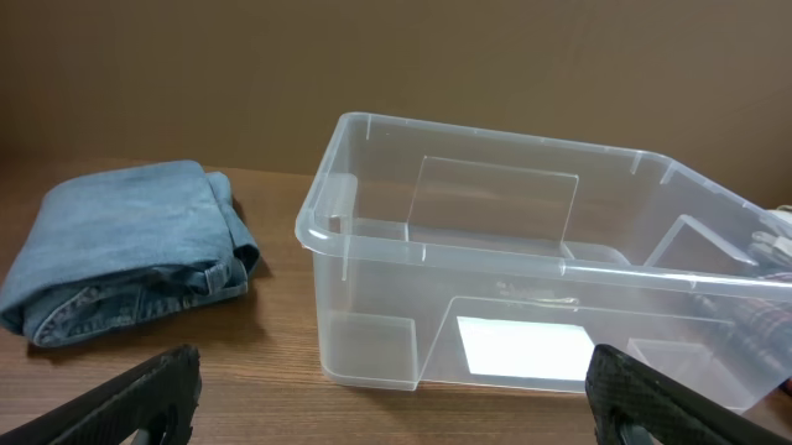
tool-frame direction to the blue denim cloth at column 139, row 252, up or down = down
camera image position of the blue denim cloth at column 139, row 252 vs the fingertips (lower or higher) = higher
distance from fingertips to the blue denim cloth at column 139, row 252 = 0.27 m
